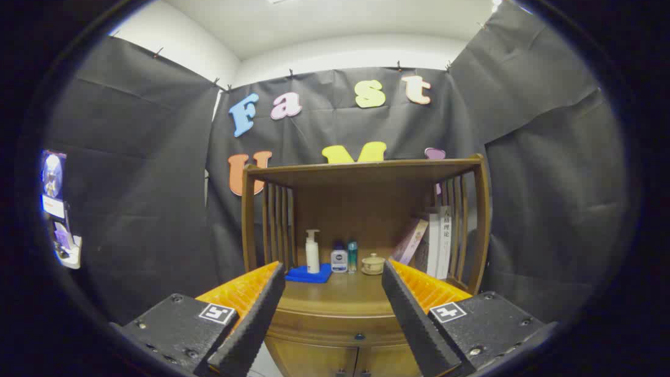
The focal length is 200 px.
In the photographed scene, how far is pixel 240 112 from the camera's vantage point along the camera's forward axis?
115.5cm

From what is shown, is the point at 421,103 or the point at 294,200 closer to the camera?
the point at 294,200

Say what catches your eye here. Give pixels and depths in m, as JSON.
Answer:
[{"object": "brown wooden cabinet", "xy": [342, 329], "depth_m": 0.372}, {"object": "white pump bottle", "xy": [312, 252], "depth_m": 0.707}]

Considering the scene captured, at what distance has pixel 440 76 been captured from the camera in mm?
1012

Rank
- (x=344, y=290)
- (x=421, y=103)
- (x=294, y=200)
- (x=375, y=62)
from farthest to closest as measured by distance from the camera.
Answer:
(x=375, y=62) → (x=421, y=103) → (x=294, y=200) → (x=344, y=290)

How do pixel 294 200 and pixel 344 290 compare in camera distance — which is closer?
pixel 344 290

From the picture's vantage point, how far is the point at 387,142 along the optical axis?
1.03 metres

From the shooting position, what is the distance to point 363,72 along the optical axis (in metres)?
1.09

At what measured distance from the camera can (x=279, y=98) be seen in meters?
1.13

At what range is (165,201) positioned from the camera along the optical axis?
735 mm

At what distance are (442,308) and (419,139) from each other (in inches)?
43.77

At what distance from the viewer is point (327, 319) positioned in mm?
381

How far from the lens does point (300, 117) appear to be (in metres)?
1.10

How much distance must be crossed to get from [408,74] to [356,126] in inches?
24.60

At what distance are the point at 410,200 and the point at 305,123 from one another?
2.484 ft

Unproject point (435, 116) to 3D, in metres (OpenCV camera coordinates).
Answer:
(0.609, -0.495, 1.004)

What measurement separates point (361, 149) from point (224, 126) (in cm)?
95.5

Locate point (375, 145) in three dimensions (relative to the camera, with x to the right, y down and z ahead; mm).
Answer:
(221, -270, 1041)
